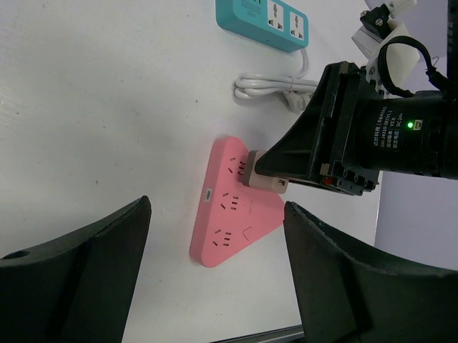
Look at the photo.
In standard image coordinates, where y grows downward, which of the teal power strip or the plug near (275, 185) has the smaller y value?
The teal power strip.
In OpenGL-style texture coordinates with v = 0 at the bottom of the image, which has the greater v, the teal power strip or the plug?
The teal power strip.
